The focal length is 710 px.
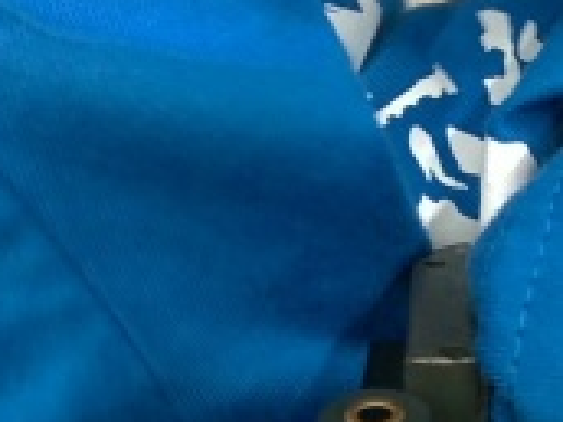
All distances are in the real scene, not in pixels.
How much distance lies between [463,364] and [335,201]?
3.6cm

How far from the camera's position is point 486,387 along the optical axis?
7.4cm

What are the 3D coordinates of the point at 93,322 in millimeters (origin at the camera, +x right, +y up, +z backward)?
(-26, -16, -108)

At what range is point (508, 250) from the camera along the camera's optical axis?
3.12 inches

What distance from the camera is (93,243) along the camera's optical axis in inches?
4.24

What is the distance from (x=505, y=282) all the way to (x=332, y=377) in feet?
0.132

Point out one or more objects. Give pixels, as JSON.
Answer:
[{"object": "blue shirt", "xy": [148, 207]}]

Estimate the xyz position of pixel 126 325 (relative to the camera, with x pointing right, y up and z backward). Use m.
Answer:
(-0.022, -0.017, -0.107)

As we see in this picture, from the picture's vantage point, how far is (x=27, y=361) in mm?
108

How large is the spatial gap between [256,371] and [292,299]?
0.039ft

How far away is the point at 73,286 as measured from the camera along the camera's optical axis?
10.9cm

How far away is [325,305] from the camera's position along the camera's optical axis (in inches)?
4.35

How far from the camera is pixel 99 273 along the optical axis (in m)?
0.108

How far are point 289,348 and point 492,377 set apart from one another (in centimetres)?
4.1

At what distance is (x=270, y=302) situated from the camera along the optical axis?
4.28 inches
